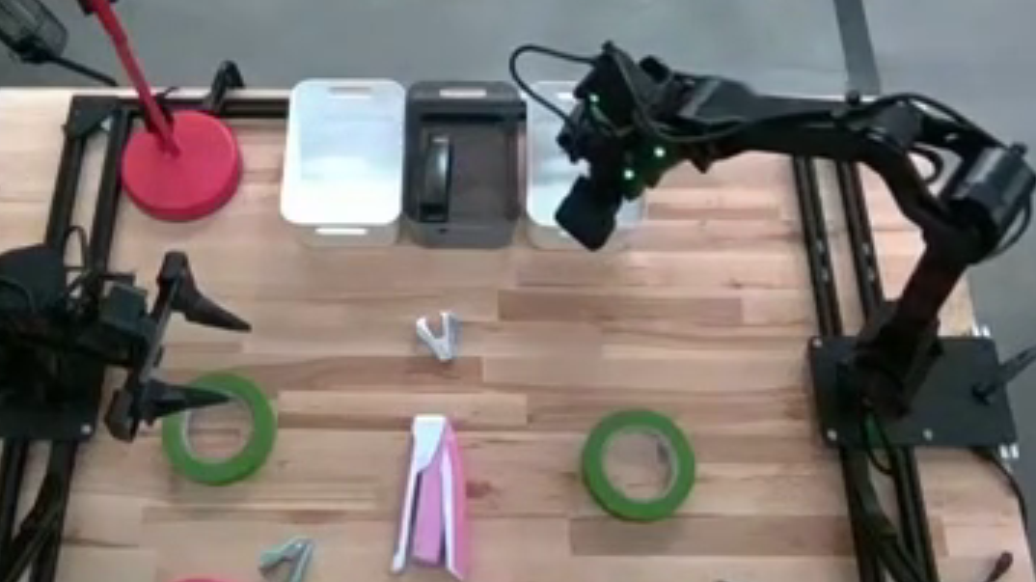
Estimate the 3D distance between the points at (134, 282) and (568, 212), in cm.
44.1
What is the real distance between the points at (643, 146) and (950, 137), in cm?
28.4
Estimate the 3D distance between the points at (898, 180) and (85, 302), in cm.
71.6
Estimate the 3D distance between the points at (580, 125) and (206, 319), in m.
0.44
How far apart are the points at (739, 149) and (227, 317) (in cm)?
50.7
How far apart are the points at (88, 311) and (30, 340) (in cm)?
6.1
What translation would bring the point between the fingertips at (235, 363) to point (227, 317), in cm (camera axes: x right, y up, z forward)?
-1.1, 4.4, 1.1
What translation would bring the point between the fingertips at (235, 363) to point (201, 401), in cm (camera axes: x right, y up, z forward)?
-2.6, -3.2, -2.8
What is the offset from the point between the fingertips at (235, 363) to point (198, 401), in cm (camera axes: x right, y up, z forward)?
-2.9, -3.2, -2.8
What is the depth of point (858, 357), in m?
0.94
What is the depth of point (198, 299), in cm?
89.2
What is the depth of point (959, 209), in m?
0.70
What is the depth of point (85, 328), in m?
0.85
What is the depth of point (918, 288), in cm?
81.6
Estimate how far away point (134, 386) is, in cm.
83.9
